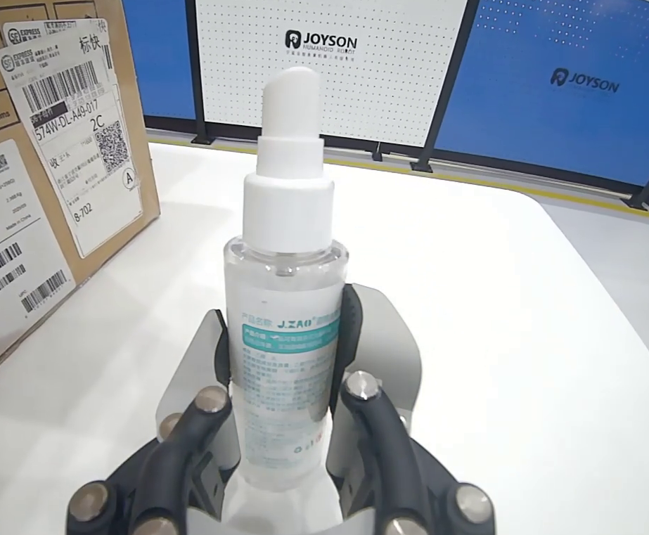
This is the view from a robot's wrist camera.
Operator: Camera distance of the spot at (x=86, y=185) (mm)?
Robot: 206
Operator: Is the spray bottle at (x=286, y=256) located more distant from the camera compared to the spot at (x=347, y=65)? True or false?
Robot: false
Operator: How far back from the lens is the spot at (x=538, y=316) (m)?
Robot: 0.248
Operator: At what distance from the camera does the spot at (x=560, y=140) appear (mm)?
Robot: 2280
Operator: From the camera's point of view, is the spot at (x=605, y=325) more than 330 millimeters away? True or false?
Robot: false
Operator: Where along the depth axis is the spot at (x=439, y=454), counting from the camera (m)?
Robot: 0.161
